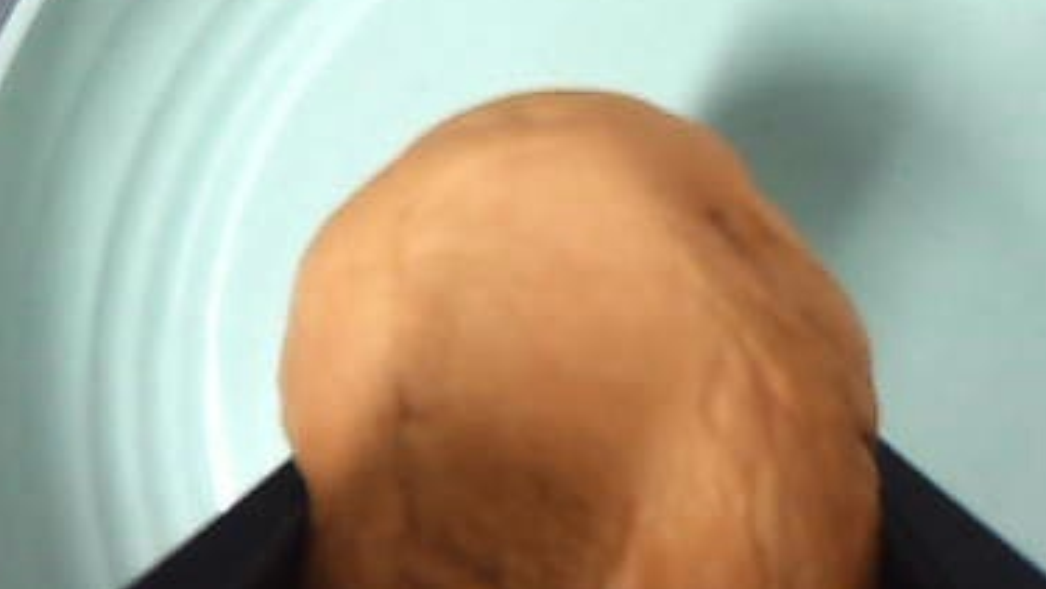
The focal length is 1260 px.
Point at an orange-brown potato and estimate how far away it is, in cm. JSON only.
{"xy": [584, 406], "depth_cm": 10.1}
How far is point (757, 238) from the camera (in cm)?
11.4
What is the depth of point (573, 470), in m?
0.10
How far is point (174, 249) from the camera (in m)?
0.18
